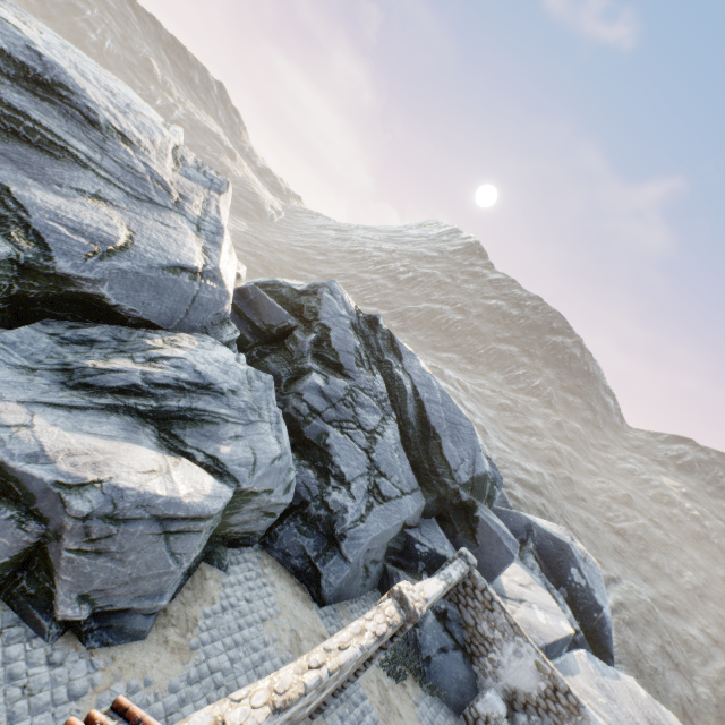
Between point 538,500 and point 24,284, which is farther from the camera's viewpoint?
point 538,500

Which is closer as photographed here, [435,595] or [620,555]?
[435,595]

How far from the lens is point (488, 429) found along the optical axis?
52.4 metres

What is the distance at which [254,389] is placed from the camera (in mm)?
10539

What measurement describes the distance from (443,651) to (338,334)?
11.7 metres

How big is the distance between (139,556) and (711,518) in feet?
318

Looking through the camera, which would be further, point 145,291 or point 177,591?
point 145,291

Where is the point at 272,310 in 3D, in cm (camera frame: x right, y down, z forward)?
(-387, -222, 1559)

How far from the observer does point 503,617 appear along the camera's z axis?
38.4 feet

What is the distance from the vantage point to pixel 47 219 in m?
7.93

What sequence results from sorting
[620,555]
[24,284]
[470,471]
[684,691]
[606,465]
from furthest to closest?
[606,465]
[620,555]
[684,691]
[470,471]
[24,284]

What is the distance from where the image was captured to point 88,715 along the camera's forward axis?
298cm

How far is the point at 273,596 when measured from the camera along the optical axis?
9.38 metres

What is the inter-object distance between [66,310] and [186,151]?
30.1ft

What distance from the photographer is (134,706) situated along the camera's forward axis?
3047 mm

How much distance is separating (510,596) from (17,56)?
23.7 meters

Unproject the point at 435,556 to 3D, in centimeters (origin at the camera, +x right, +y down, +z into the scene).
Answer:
(274, 729, 1360)

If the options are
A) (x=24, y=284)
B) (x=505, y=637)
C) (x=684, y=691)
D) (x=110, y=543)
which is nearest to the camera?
(x=110, y=543)

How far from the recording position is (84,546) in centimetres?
559

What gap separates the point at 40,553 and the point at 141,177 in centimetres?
1055

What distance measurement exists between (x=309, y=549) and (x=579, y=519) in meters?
47.6

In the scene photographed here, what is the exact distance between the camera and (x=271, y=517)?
9750 millimetres

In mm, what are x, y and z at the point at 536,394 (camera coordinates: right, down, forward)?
(36936, 6858, 77000)
